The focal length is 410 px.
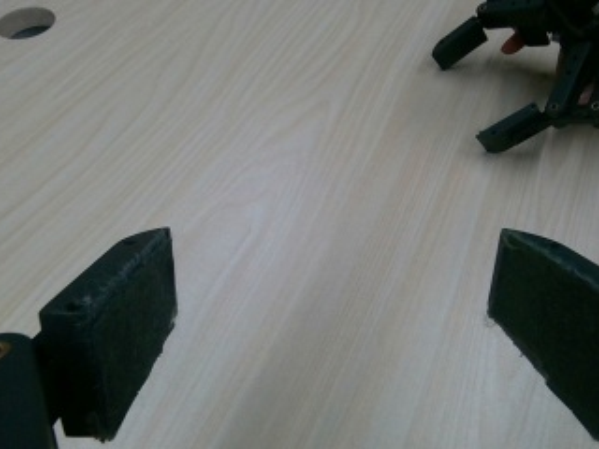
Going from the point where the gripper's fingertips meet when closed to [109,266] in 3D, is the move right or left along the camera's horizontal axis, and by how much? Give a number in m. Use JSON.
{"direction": "left", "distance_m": 0.044}

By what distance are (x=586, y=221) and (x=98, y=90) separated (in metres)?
0.36

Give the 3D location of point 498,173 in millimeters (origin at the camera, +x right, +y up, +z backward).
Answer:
(140, 36, -285)

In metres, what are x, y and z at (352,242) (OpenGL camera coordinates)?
(0.033, -0.011, -0.250)

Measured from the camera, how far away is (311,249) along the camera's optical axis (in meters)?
0.25

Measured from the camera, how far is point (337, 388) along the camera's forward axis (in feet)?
0.67

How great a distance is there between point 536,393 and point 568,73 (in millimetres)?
195

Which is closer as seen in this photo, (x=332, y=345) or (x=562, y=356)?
(x=562, y=356)

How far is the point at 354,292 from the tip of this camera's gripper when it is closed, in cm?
12.5

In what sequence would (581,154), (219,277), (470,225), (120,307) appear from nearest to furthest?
(120,307), (219,277), (470,225), (581,154)

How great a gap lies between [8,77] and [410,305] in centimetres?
34.7

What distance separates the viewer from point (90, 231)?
0.807 feet

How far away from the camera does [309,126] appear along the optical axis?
0.30 m

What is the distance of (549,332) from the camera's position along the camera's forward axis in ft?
0.26

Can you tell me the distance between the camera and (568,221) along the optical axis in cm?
26.4

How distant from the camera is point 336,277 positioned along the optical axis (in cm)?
23.6

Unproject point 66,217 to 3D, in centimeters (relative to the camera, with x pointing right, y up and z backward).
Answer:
(-14.5, 0.4, -25.0)

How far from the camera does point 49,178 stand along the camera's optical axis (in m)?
0.27

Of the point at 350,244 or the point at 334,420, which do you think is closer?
the point at 334,420

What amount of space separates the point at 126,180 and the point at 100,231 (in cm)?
4.0

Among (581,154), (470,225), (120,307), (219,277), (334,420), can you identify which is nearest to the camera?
(120,307)

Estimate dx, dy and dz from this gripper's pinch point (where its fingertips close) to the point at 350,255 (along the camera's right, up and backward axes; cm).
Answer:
(2.2, -1.1, -13.2)

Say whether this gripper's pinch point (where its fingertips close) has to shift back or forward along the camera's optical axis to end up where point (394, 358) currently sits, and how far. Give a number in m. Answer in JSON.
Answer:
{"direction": "forward", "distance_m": 0.100}

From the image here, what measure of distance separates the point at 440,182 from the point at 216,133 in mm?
162

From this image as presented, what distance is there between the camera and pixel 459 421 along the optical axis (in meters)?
0.20

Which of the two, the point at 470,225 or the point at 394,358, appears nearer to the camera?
the point at 394,358

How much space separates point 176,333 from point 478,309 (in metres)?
0.17
